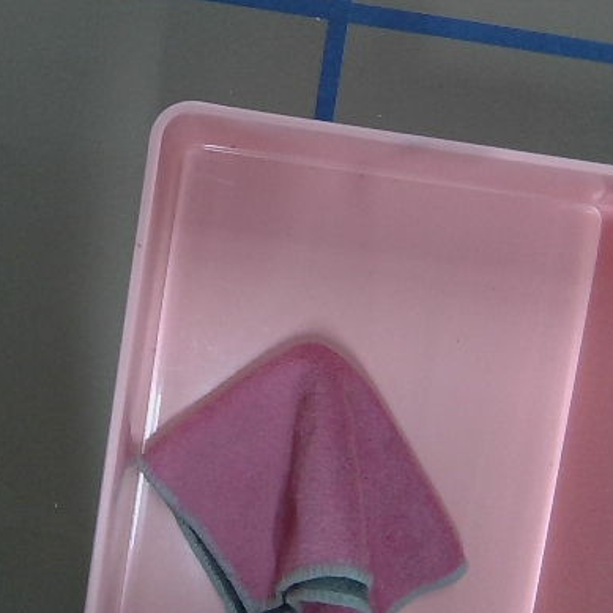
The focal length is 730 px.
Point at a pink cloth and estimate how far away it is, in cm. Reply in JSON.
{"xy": [293, 484], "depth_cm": 36.3}
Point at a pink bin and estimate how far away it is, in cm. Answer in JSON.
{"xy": [542, 309], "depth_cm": 38.2}
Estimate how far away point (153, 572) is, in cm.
38.1
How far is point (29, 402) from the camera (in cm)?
37.2
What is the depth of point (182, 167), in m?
0.363
